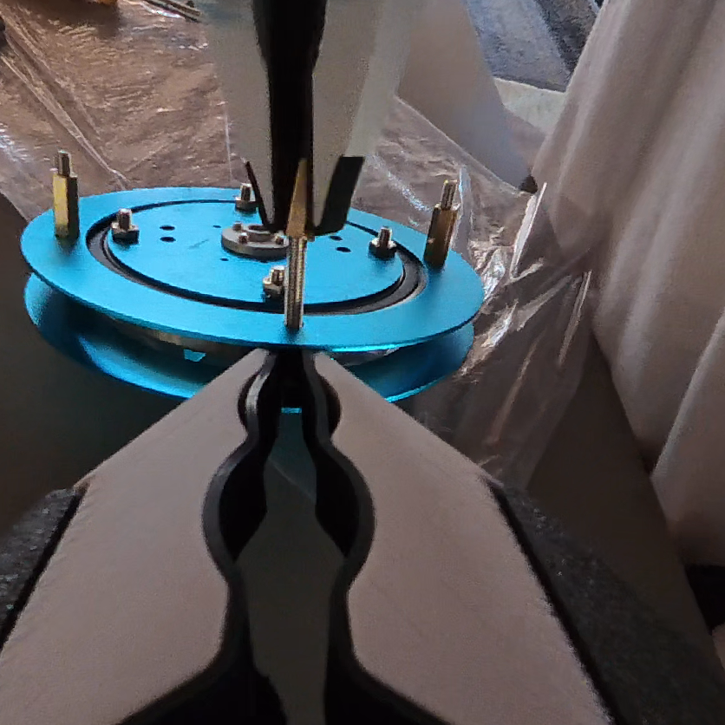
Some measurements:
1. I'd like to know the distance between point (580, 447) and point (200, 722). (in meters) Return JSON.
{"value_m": 0.194}
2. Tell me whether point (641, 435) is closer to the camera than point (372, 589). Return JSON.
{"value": false}
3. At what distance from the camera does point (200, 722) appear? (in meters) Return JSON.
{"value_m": 0.065}
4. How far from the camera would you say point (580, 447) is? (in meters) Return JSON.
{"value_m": 0.239}
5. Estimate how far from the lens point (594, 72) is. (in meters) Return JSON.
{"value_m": 0.271}
